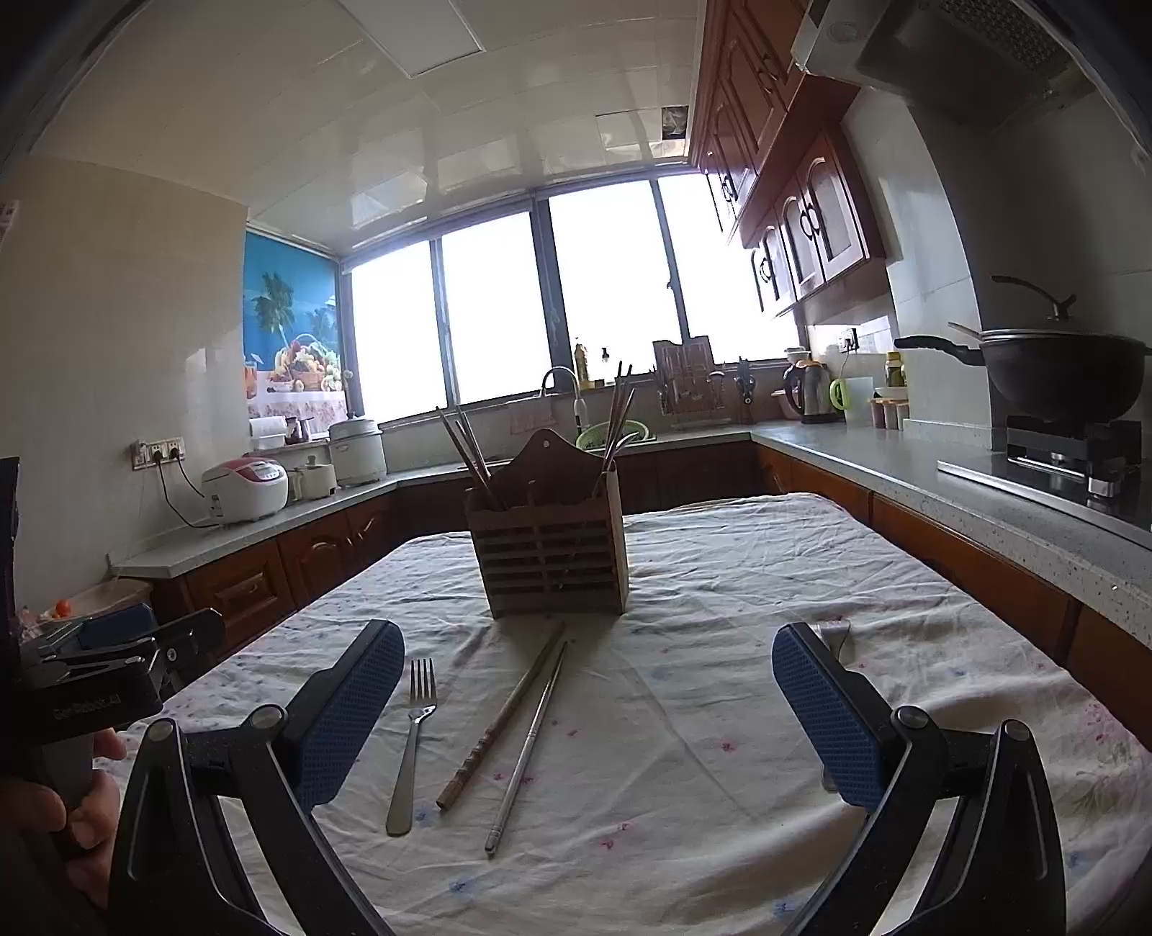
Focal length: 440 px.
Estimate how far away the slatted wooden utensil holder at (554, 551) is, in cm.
46.5
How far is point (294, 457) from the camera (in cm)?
178.2
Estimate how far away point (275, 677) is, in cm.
33.6
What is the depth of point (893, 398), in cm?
96.6
